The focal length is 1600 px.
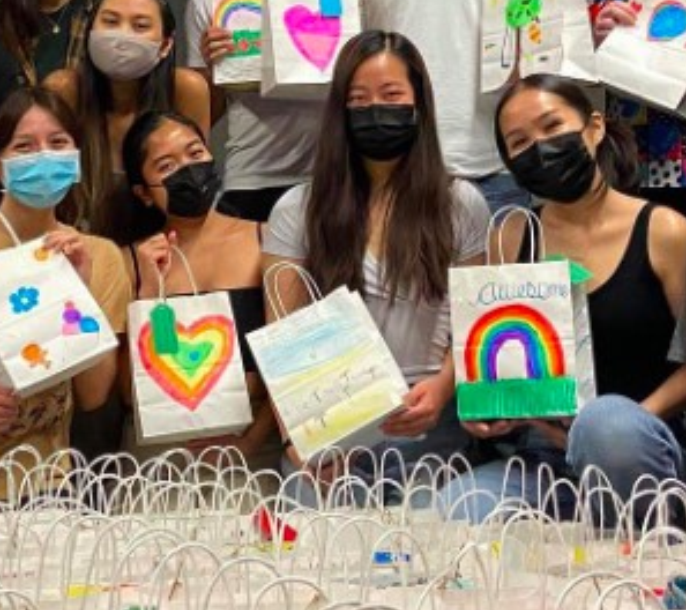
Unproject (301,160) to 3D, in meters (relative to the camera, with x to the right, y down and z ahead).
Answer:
(-0.11, -0.38, 4.15)

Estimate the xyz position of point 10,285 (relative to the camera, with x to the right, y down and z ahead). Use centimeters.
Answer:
(-70, -4, 332)

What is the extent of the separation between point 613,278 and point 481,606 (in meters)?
1.53

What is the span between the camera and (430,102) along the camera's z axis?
368cm

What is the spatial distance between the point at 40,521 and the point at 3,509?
33 centimetres

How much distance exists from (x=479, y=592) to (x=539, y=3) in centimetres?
207

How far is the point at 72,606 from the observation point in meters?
2.09

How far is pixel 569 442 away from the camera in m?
3.16

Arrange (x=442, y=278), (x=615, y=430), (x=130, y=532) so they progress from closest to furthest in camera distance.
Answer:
(x=130, y=532) → (x=615, y=430) → (x=442, y=278)

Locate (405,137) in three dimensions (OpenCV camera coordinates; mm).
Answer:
(142, -382, 3651)

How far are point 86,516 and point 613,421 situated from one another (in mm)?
1116

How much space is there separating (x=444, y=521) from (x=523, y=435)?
98cm

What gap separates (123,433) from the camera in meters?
4.05

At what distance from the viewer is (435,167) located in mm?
3677

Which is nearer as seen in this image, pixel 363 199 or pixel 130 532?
pixel 130 532

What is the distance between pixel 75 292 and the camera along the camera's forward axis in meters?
3.36

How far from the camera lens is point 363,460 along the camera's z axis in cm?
366

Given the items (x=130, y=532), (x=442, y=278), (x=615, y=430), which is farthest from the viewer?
(x=442, y=278)

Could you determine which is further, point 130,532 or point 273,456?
point 273,456

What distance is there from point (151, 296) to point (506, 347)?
947mm

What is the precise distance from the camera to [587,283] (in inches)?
136

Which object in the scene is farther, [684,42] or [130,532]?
[684,42]

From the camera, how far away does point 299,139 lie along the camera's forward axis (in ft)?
13.6
